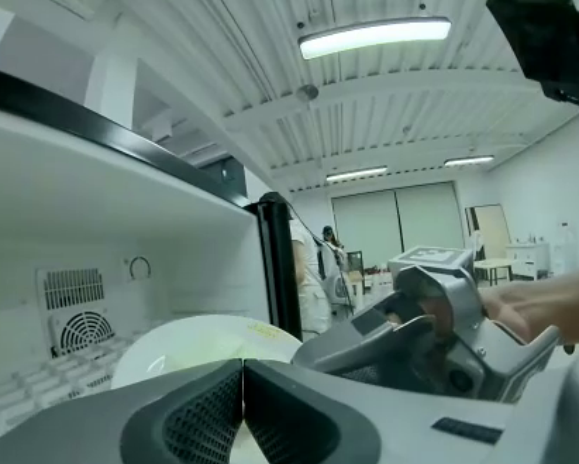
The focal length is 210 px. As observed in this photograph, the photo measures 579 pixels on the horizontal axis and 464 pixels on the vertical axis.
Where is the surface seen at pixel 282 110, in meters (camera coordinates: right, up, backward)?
(-0.052, 1.830, -3.073)

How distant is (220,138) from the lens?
3.25 metres

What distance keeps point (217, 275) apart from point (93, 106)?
169.5 cm

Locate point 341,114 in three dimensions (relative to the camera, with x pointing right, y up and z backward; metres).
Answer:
(0.996, 2.125, -3.764)

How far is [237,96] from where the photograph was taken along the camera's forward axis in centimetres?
283.9

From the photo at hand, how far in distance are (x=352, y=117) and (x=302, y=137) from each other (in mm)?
1067

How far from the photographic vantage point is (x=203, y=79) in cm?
233.6

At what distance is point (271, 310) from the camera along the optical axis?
436 millimetres

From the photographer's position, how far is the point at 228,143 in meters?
3.44

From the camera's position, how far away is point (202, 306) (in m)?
0.42

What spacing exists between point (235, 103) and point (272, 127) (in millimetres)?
968

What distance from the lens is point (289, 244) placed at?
46.8 centimetres

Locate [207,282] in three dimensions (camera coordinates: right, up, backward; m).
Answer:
(-0.174, -0.108, -0.424)

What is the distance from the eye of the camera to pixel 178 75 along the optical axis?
1.98 metres

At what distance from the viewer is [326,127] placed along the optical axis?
4120 mm
